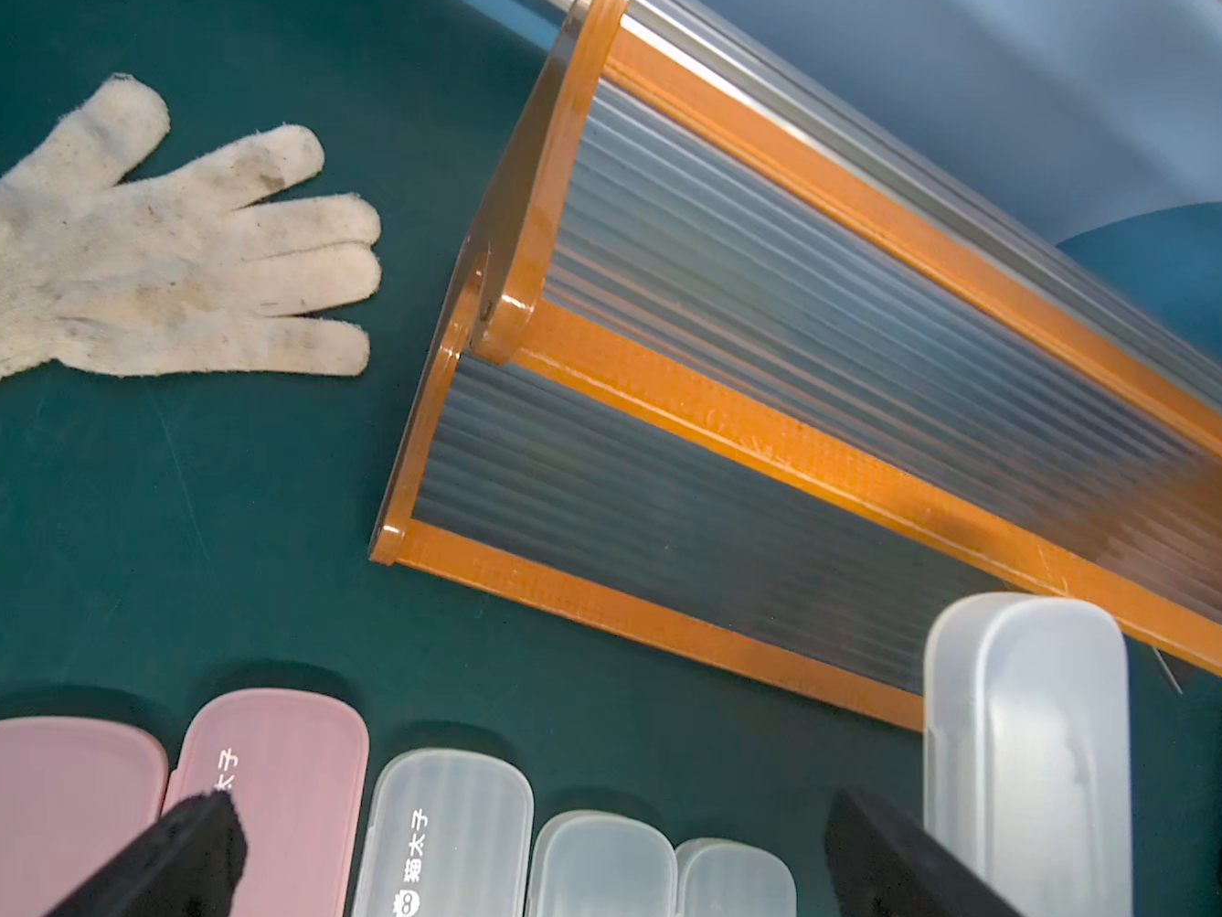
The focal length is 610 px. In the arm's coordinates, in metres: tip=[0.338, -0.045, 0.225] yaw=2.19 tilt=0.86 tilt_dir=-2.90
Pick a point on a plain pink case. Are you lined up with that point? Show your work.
Plain pink case: pixel (281, 746)
Going straight down, the gripper lands at: (358, 717)
Error right in the picture ≈ -0.030 m
Error up in the picture ≈ -0.009 m
Picture right, in the arm's axes = (cos(yaw), sin(yaw)) = (cos(2.19), sin(2.19)) = (-0.580, 0.814)
Picture up, in the arm's axes = (-sin(yaw), cos(yaw)) = (-0.814, -0.580)
Move = error right * picture right + error up * picture up = -0.030 * (-0.580, 0.814) + (-0.009) * (-0.814, -0.580) = (0.025, -0.019) m
Target = tip + move = (0.338, -0.045) + (0.025, -0.019) = (0.363, -0.064) m
Distance to move = sqrt(0.025^2 + (-0.019)^2) = 0.031 m
Lined up (within 0.02 m)? 0.031 >= 0.02, so no
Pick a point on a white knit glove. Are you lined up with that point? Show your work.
White knit glove: pixel (147, 278)
Going straight down, the gripper lands at: (358, 717)
Error right in the picture ≈ -0.109 m
Error up in the picture ≈ 0.180 m
Picture right, in the arm's axes = (cos(yaw), sin(yaw)) = (cos(2.19), sin(2.19)) = (-0.580, 0.814)
Picture up, in the arm's axes = (-sin(yaw), cos(yaw)) = (-0.814, -0.580)
Move = error right * picture right + error up * picture up = -0.109 * (-0.580, 0.814) + 0.180 * (-0.814, -0.580) = (-0.083, -0.193) m
Target = tip + move = (0.338, -0.045) + (-0.083, -0.193) = (0.255, -0.238) m
Distance to move = sqrt((-0.083)^2 + (-0.193)^2) = 0.210 m
Lined up (within 0.02 m)? 0.210 >= 0.02, so no
